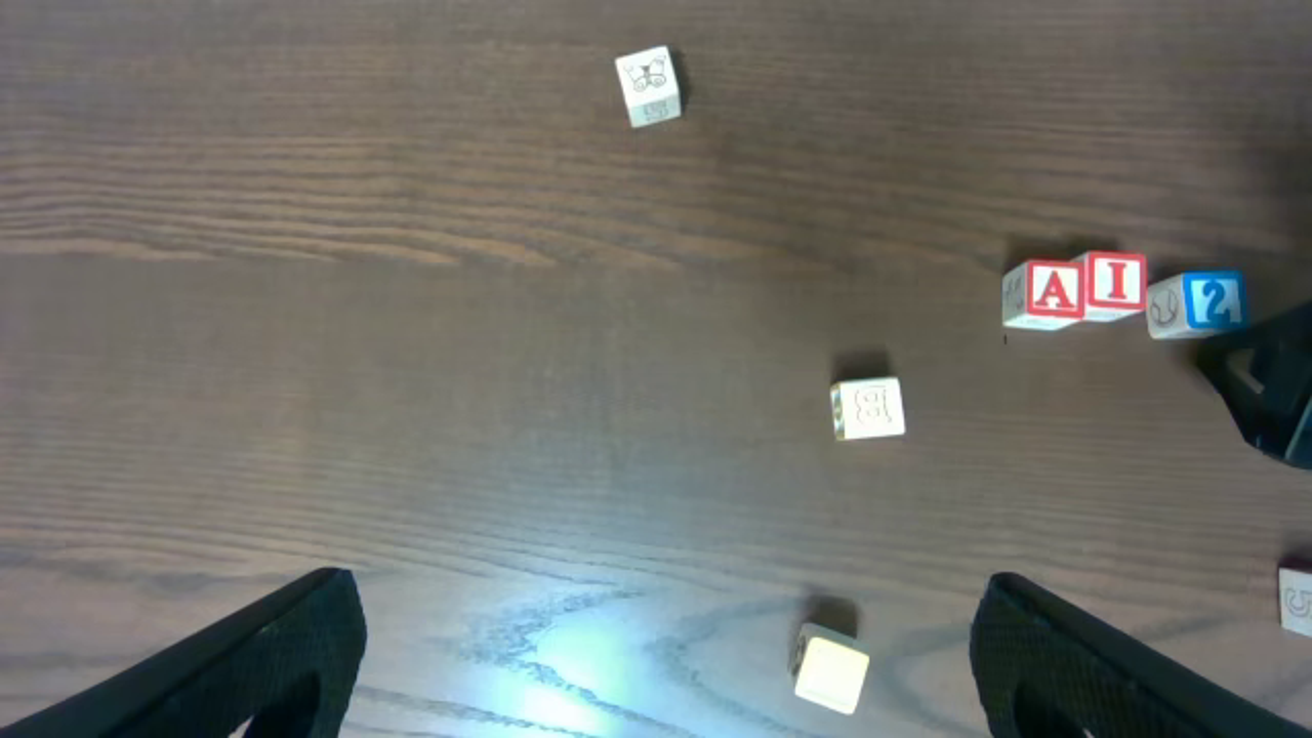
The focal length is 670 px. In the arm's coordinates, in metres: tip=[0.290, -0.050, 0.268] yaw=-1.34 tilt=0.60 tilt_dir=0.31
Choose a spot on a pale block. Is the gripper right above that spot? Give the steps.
Pale block: pixel (868, 398)
Spot straight below the gripper: (683, 504)
Error right in the image ≈ 0.095 m
Error up in the image ≈ 0.056 m
Image right, in the arm's axes = (cos(yaw), sin(yaw)) = (cos(-1.34), sin(-1.34)) = (0.229, -0.973)
Image up, in the arm's axes = (-sin(yaw), cos(yaw)) = (0.973, 0.229)
Move = error right * image right + error up * image up = 0.095 * (0.229, -0.973) + 0.056 * (0.973, 0.229) = (0.076, -0.080) m
Target = tip + move = (0.290, -0.050) + (0.076, -0.080) = (0.366, -0.130) m
Length of the move = sqrt(0.076^2 + (-0.080)^2) = 0.110 m
Lined up (within 0.02 m)? 0.110 >= 0.02, so no
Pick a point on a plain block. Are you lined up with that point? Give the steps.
Plain block: pixel (831, 663)
Spot straight below the gripper: (683, 504)
Error right in the image ≈ 0.075 m
Error up in the image ≈ -0.075 m
Image right, in the arm's axes = (cos(yaw), sin(yaw)) = (cos(-1.34), sin(-1.34)) = (0.229, -0.973)
Image up, in the arm's axes = (-sin(yaw), cos(yaw)) = (0.973, 0.229)
Move = error right * image right + error up * image up = 0.075 * (0.229, -0.973) + (-0.075) * (0.973, 0.229) = (-0.056, -0.090) m
Target = tip + move = (0.290, -0.050) + (-0.056, -0.090) = (0.234, -0.140) m
Length of the move = sqrt((-0.056)^2 + (-0.090)^2) = 0.106 m
Lined up (within 0.02 m)? 0.106 >= 0.02, so no
